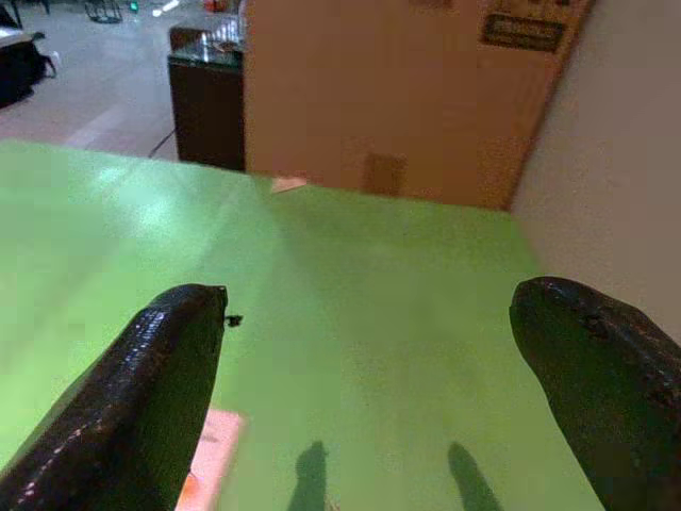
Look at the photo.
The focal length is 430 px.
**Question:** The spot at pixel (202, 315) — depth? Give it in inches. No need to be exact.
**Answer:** 3 in.

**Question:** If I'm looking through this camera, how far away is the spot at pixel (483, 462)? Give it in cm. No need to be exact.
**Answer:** 27 cm.

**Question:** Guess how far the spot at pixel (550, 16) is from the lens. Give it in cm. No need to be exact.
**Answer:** 42 cm.

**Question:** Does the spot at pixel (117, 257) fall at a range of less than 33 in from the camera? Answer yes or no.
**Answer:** Yes.

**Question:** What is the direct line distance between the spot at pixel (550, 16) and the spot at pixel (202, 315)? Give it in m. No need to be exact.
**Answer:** 0.48 m.

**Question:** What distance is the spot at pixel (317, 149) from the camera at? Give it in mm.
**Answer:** 515 mm.

